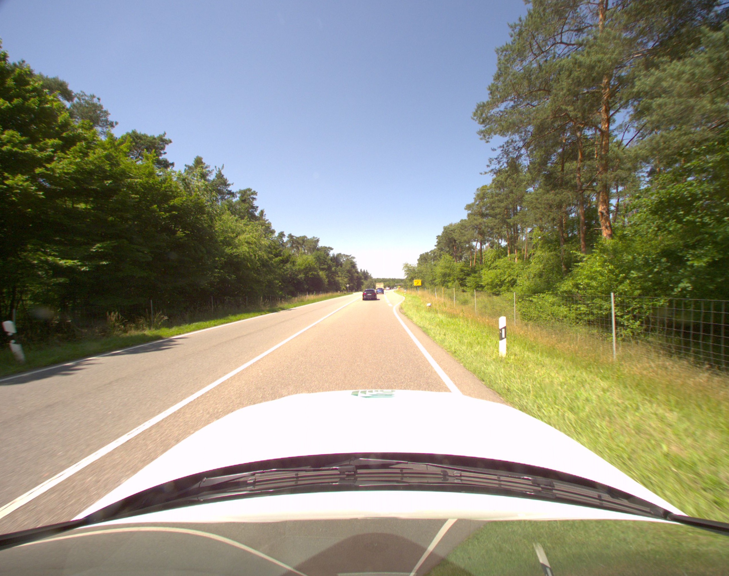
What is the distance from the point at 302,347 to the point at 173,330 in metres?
6.13

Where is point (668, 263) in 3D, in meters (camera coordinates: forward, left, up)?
(7.11, -7.80, 0.60)

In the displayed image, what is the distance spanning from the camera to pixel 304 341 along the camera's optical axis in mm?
7868

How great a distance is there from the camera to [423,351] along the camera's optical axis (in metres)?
6.62

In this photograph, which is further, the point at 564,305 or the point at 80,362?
the point at 564,305

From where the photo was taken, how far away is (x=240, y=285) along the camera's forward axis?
27023 mm

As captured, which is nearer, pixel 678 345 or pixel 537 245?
pixel 678 345

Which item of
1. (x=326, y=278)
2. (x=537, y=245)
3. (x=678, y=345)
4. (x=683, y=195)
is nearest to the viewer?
(x=683, y=195)

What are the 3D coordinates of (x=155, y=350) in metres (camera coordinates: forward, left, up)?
(7.22, 5.68, -1.66)

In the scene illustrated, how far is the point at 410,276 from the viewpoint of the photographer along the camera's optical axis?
70.5 m

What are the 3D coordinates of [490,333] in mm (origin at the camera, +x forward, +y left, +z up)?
(8975, -3984, -1513)

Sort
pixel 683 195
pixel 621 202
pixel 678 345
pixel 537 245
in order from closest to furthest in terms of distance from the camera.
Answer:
pixel 683 195 < pixel 621 202 < pixel 678 345 < pixel 537 245

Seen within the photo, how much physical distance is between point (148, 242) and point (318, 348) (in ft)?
40.5

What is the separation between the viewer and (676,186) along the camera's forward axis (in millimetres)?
6460

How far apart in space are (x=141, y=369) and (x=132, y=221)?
40.7 feet

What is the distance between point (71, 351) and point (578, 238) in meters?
28.9

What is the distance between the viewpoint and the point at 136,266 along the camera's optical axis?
13.2m

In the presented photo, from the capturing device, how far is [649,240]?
1408cm

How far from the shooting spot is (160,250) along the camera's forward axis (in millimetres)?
15223

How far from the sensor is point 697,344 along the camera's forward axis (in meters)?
8.94

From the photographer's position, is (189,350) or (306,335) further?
(306,335)

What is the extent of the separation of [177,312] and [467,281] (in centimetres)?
5148

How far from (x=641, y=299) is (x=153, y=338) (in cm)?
1780
